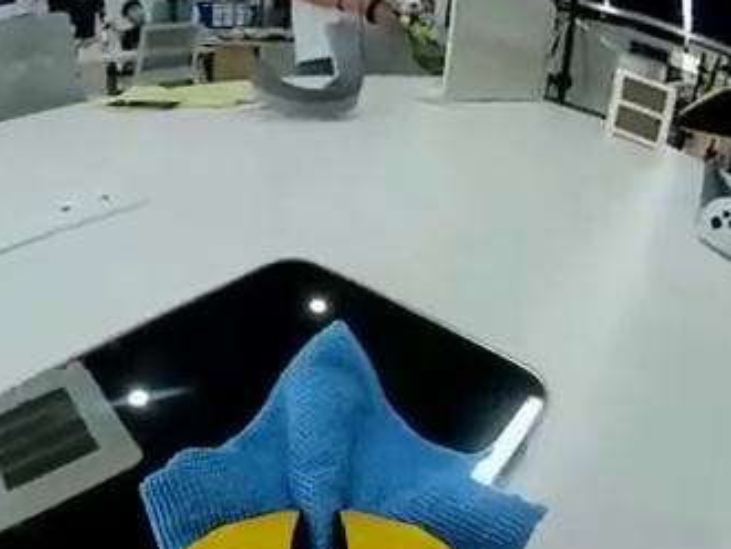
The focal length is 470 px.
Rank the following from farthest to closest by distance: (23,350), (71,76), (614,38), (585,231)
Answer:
(614,38)
(71,76)
(585,231)
(23,350)

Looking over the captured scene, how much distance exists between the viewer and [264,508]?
0.365 ft

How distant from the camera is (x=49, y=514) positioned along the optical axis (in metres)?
0.105

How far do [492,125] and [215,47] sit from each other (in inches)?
165.33

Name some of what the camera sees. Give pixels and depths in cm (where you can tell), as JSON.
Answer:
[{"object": "blue cleaning cloth", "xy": [333, 432], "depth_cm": 12.9}, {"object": "white table", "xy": [235, 189], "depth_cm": 36.4}, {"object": "dark mirror", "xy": [235, 344]}]

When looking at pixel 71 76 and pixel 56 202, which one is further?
pixel 71 76

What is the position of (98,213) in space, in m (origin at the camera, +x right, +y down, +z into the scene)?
(-0.193, -0.048, 0.301)

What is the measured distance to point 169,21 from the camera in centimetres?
317.2

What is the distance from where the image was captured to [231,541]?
0.082m

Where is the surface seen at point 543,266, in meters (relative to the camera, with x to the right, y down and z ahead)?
(0.122, -0.007, 0.305)

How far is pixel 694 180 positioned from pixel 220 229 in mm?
965

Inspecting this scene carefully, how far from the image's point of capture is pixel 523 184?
18.62 inches

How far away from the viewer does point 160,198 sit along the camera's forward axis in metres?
0.337

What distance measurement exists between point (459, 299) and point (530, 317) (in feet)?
0.135

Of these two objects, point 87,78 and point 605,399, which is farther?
point 87,78

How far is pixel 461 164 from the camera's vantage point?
1.661 feet

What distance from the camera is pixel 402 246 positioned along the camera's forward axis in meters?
0.302

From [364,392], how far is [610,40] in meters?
7.120
